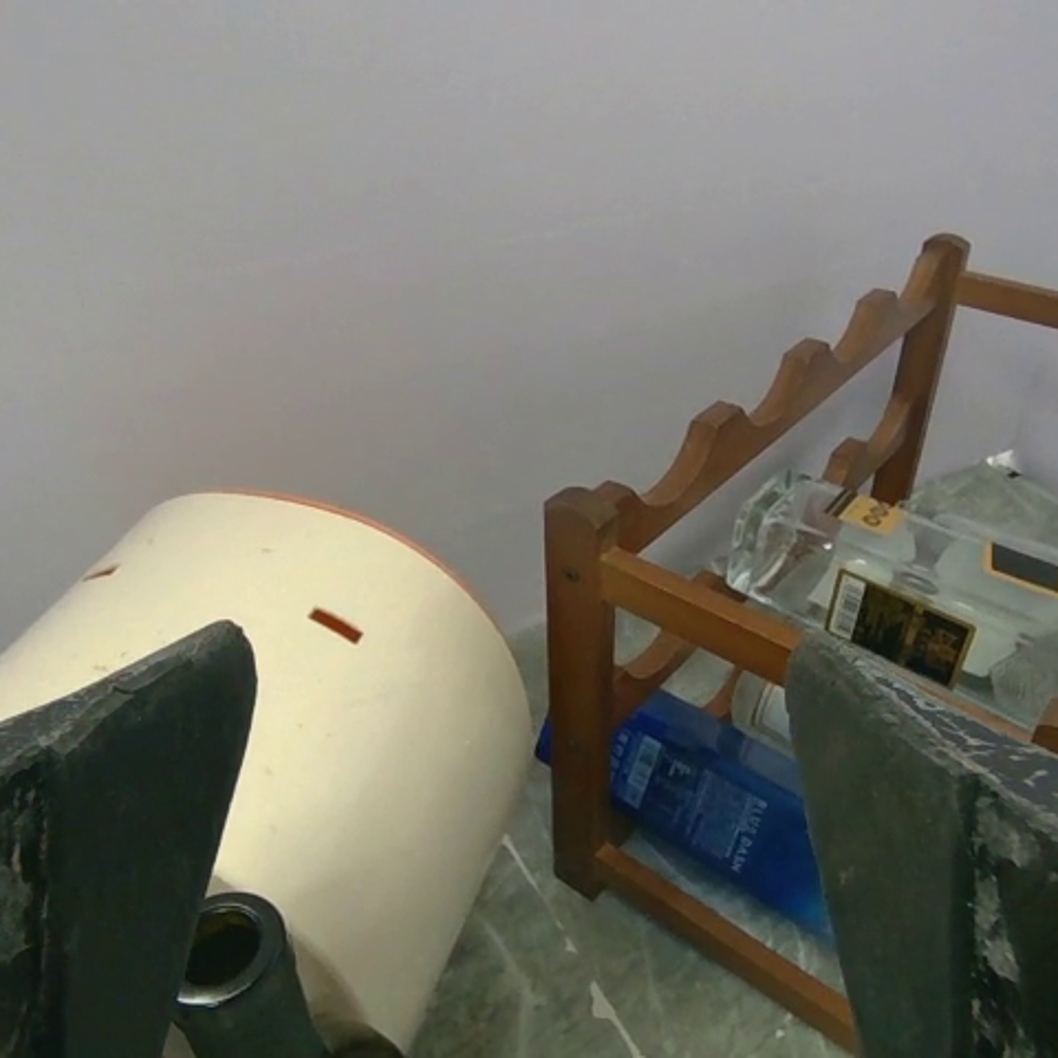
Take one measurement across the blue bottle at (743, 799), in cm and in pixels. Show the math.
Actual size ≈ 7.3 cm
Edge pixels: (703, 868), (773, 749)
Size in the image = √((773 − 703)² + (868 − 749)²) = 138 px
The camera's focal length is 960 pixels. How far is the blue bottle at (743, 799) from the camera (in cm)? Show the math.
Depth = focal length × actual size / size in the image = 960 × 7.3 / 138 = 50.8 cm
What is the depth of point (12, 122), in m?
0.433
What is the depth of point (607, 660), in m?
0.435
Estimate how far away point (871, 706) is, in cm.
11.0
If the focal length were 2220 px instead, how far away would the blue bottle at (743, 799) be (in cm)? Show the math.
Depth = focal length × actual size / size in the image = 2220 × 7.3 / 138 = 117.4 cm
